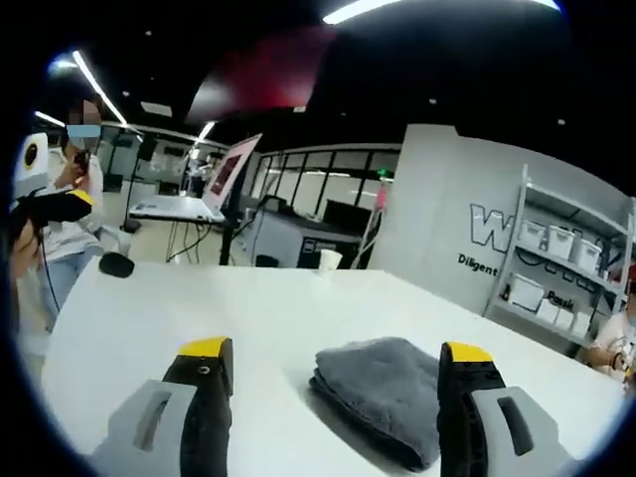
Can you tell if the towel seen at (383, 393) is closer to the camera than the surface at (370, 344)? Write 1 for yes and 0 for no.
1
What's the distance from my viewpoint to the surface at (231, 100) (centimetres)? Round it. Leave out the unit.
47
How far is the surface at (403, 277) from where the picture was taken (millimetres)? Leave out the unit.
2533
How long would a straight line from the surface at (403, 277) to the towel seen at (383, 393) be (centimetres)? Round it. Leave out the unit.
251
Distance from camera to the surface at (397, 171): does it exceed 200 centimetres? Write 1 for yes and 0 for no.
1
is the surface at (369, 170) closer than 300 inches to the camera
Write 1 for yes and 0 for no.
1
